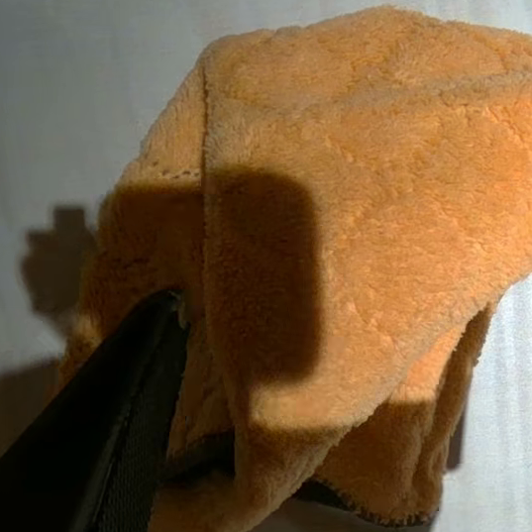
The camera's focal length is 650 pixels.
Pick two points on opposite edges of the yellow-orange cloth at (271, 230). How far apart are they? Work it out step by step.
Actual size ≈ 11.4 cm
Edge pixels: (137, 155), (482, 349)
Size in pixels = sqrt((482 - 137)^2 + (349 - 155)^2) = 396 px
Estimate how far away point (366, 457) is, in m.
0.187
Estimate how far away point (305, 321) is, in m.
0.139
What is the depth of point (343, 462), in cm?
18.8
